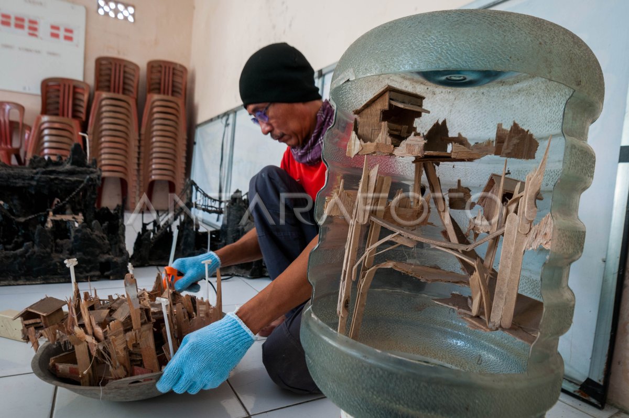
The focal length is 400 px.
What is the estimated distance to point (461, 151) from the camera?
0.64 m

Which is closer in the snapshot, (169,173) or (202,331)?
(202,331)

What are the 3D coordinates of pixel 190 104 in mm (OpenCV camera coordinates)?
(-1512, -1267, 4805)

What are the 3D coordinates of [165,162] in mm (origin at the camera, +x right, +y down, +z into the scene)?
(-1616, -507, 4301)

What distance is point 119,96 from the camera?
13.6 ft

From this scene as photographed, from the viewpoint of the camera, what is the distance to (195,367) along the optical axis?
814mm

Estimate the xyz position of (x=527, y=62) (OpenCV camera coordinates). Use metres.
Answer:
(0.29, -0.20, 0.54)

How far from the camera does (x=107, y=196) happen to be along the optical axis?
14.1 ft

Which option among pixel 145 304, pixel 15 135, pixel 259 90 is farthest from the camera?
pixel 15 135

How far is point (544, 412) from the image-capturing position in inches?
23.1

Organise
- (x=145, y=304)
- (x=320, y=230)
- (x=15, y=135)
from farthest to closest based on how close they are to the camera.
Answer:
(x=15, y=135) → (x=145, y=304) → (x=320, y=230)

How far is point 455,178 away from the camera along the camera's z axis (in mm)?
1044

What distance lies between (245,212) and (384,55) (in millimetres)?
1676

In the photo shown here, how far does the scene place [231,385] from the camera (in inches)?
42.1

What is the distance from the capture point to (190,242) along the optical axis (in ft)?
7.34

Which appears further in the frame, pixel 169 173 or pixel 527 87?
pixel 169 173

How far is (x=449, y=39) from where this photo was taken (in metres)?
0.56

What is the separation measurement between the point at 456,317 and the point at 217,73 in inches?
142

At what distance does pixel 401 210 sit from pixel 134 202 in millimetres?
4057

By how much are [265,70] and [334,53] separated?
0.99 metres

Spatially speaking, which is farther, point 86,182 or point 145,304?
point 86,182

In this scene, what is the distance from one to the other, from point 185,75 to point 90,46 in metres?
1.08

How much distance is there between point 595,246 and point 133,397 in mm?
1143
